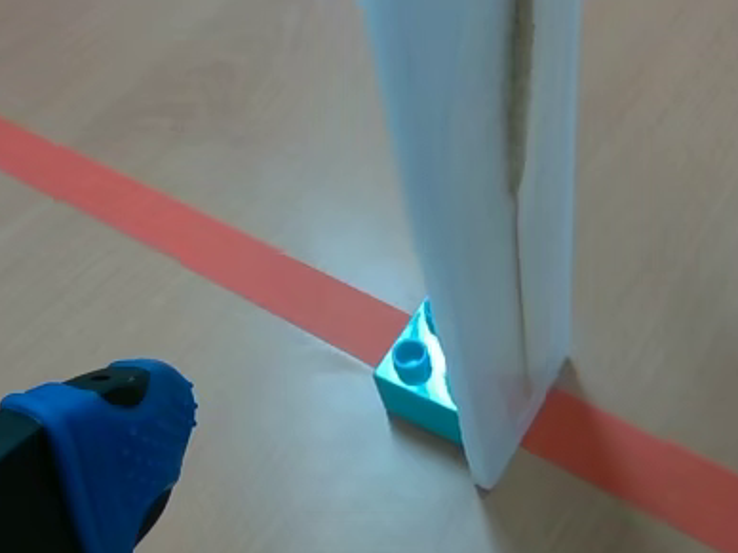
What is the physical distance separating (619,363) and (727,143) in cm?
8.7

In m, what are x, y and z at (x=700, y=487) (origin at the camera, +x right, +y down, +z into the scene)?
(0.079, 0.050, 0.168)

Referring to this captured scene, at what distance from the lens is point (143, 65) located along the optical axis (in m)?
0.30

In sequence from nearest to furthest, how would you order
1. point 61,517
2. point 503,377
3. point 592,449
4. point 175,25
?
point 61,517, point 503,377, point 592,449, point 175,25

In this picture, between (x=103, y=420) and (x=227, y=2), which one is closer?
(x=103, y=420)

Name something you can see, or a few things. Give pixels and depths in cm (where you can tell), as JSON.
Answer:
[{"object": "white card", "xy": [463, 173], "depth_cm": 10.7}, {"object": "single slender leaf", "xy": [524, 42]}, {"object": "small cyan brick stand", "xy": [421, 373], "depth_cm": 17.6}]

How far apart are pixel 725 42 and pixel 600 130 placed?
0.195 feet

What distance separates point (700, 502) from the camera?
166mm

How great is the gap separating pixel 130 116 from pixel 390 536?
0.19 m

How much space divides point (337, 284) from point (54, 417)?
0.14 metres

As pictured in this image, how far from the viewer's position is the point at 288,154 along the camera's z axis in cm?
26.0

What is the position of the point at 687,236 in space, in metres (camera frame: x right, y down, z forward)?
(0.092, -0.012, 0.211)

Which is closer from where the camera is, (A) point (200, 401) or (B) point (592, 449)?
(B) point (592, 449)

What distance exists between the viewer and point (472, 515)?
17.5 centimetres

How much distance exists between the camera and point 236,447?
7.82 inches

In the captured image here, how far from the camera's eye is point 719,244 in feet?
0.68

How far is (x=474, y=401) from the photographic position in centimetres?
14.3

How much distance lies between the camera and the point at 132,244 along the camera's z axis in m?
0.25
